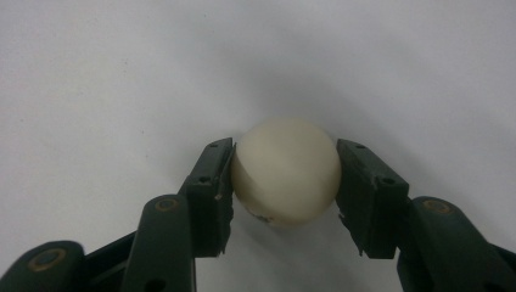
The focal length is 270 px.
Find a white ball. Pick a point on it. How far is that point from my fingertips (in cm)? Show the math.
Where the fingertips would meet: pixel (278, 161), depth ~ 11.2 cm
White ball: pixel (285, 163), depth ~ 8.3 cm
Ahead = object depth - fingertip depth = 8.3 - 11.2 = -2.9 cm
Right of the fingertips ~ 0.0 cm
Down from the fingertips ~ -0.1 cm
Total distance = sqrt(ahead**2 + right**2 + down**2) = sqrt((-2.9)**2 + 0.0**2 + (-0.1)**2) = 2.9 cm
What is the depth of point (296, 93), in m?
0.12
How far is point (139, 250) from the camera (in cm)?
5.5
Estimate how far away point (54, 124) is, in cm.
11.7
